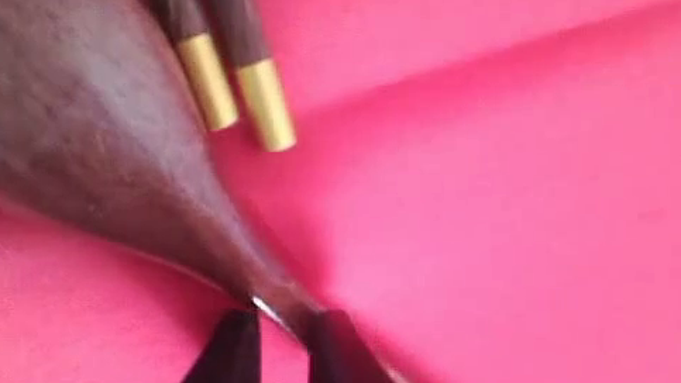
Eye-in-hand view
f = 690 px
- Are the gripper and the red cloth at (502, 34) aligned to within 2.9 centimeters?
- No.
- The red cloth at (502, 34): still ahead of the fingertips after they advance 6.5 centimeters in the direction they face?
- No.
